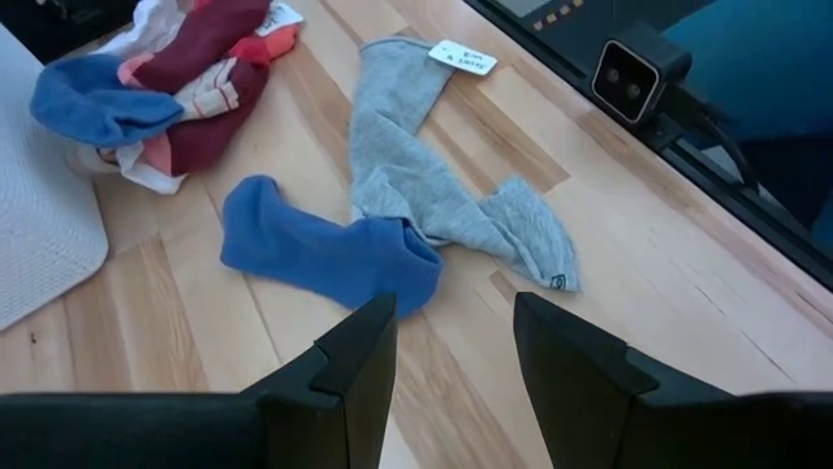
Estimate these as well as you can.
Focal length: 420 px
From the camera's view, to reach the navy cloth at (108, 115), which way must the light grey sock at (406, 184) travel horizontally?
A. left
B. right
A
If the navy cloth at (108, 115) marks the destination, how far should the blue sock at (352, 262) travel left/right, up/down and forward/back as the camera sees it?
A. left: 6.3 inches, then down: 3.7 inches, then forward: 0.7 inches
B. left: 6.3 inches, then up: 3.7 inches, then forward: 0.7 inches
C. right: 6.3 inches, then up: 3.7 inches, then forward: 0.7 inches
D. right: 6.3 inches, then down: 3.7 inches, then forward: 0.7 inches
B
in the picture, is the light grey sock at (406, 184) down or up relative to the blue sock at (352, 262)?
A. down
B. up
B
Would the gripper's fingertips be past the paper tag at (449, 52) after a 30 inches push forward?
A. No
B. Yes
B
